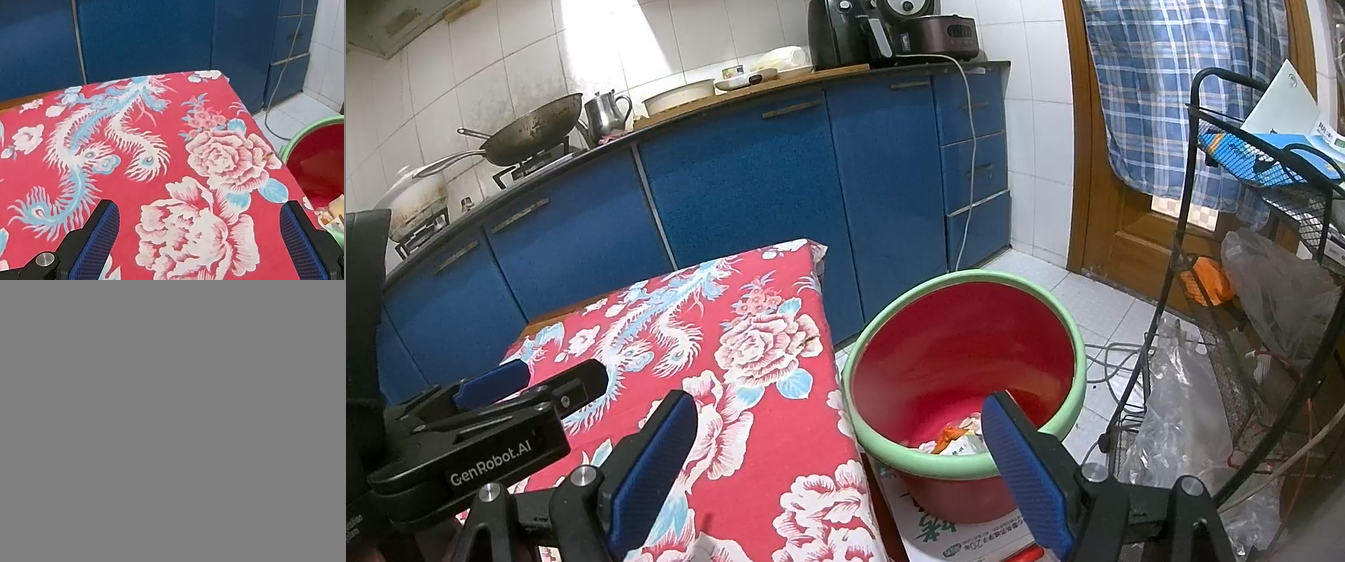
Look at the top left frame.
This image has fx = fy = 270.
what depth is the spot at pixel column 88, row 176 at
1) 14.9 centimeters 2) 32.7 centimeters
2) 32.7 centimeters
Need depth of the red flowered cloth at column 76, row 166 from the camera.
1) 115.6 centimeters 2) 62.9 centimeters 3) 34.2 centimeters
3) 34.2 centimeters
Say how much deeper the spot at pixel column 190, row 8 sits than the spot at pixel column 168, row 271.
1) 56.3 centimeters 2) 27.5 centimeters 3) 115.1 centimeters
1) 56.3 centimeters
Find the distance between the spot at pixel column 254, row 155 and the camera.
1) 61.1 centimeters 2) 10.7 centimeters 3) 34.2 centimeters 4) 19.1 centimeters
3) 34.2 centimeters
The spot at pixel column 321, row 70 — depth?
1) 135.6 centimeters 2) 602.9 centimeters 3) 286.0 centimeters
1) 135.6 centimeters
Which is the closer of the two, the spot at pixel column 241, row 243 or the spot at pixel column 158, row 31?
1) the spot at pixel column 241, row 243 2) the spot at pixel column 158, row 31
1) the spot at pixel column 241, row 243
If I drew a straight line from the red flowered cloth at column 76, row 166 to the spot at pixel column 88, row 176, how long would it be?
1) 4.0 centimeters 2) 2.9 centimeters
2) 2.9 centimeters
